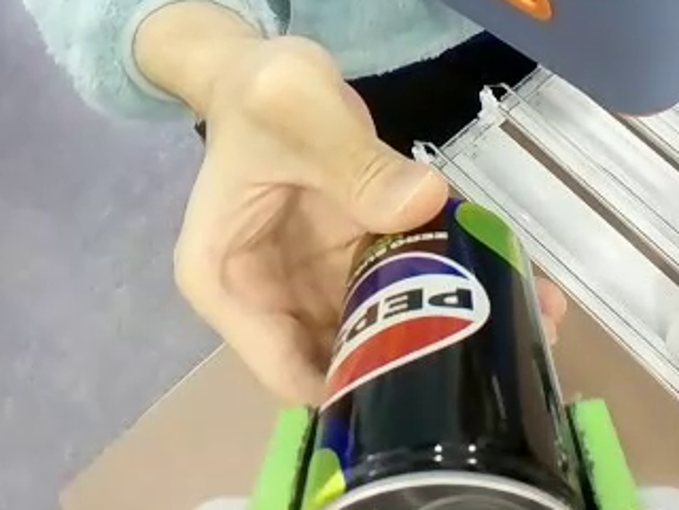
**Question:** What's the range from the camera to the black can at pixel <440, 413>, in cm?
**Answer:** 11.5 cm

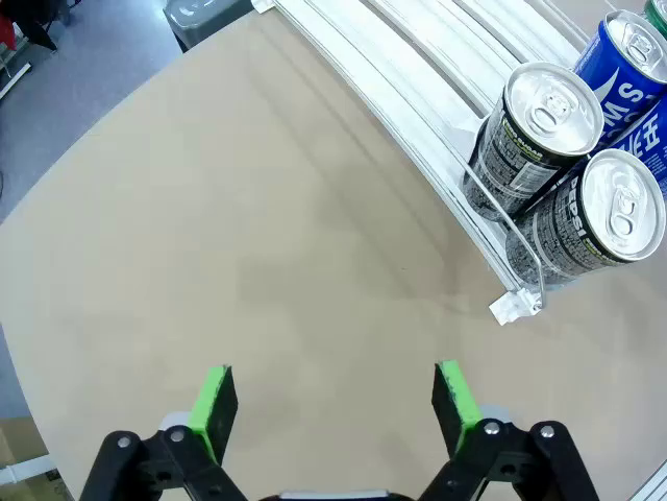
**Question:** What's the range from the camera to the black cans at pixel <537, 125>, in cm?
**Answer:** 14.3 cm

